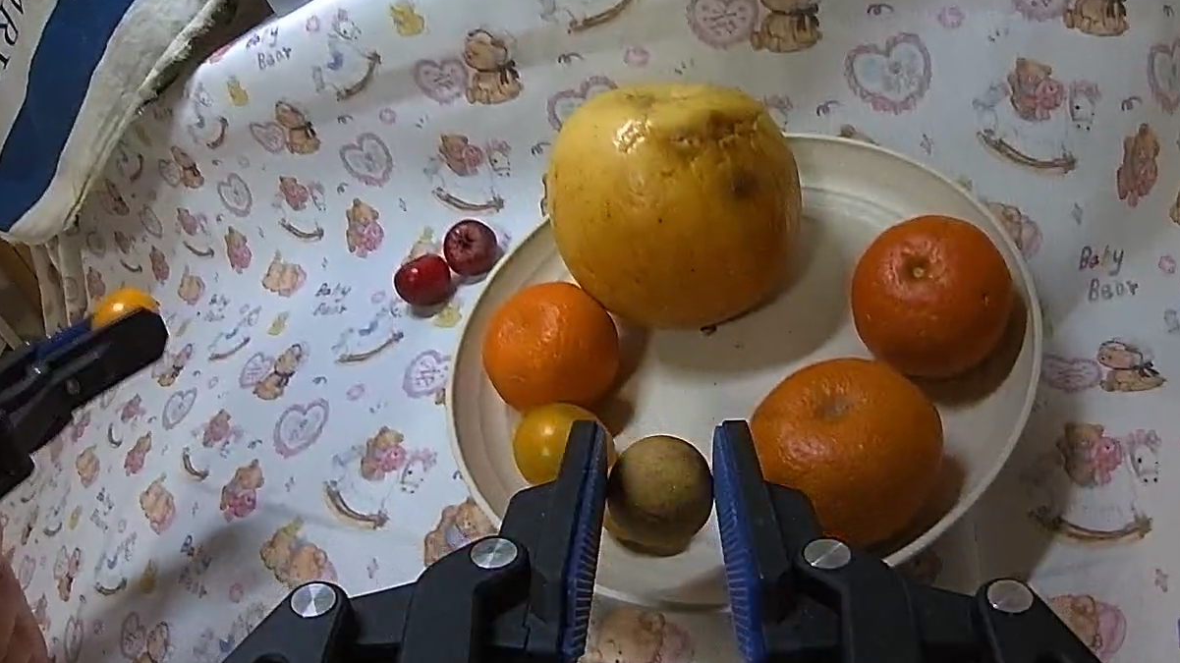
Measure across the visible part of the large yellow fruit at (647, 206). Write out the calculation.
Actual span ≈ 8.1 cm
Opposite edges: (547, 206), (801, 206)
Span in pixels = 801 − 547 = 254 px
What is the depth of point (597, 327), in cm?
18.8
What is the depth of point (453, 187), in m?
0.30
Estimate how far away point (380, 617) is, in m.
0.07
